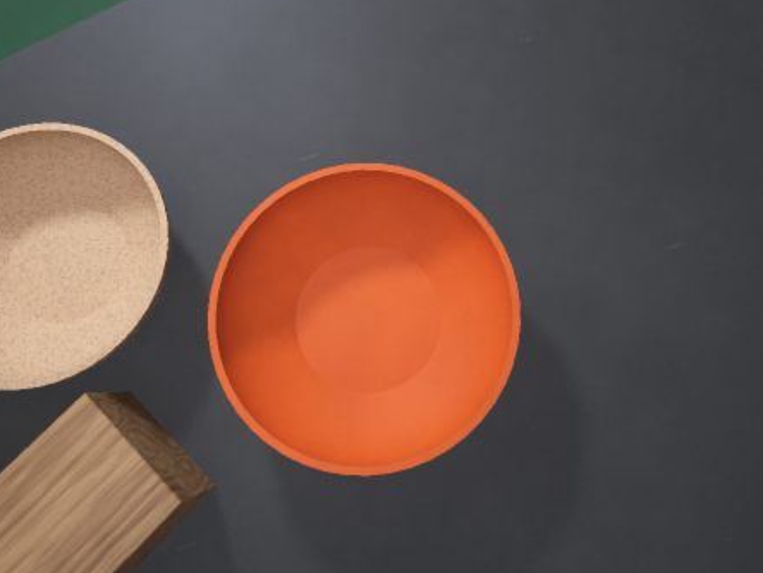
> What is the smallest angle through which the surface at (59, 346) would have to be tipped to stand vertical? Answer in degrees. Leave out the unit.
58
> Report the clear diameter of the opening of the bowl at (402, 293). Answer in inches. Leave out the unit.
6.2
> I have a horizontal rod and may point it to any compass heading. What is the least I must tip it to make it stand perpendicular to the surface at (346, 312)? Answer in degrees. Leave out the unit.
90
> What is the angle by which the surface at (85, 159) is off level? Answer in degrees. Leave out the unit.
45
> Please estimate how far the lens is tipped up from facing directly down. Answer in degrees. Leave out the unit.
10
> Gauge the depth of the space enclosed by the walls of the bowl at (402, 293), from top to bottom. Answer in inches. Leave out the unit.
1.5
